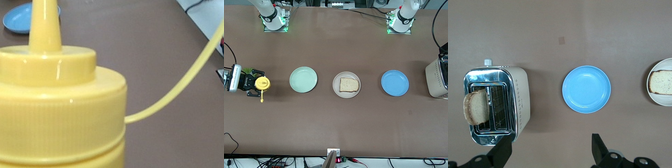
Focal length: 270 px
1. How far back from the lens is the upright yellow squeeze bottle at pixel <44, 146>?
1. 12.5 centimetres
2. 7.5 centimetres
3. 20.6 centimetres
4. 34.1 centimetres
2
2. farther from camera: the spot at <129, 138> than the spot at <212, 77>?
1. No
2. Yes
1
3. Check whether the distance from the camera to the spot at <209, 78> is below 47 centimetres.
1. Yes
2. No
2
4. Tell me the distance from the viewpoint to the spot at <28, 165>.
1. 30.6 centimetres
2. 7.7 centimetres
3. 3.9 centimetres
4. 15.4 centimetres
2
5. What is the distance between the camera and the spot at <175, 151>?
1. 182.5 centimetres
2. 76.2 centimetres
3. 49.2 centimetres
4. 117.9 centimetres
3
6. Where along the depth axis is the spot at <12, 82>, counting from the camera?
1. 4.4 centimetres
2. 7.9 centimetres
3. 2.5 centimetres
2
7. What depth does the camera see the spot at <3, 58> at?
1. 5.2 centimetres
2. 3.4 centimetres
3. 8.0 centimetres
3
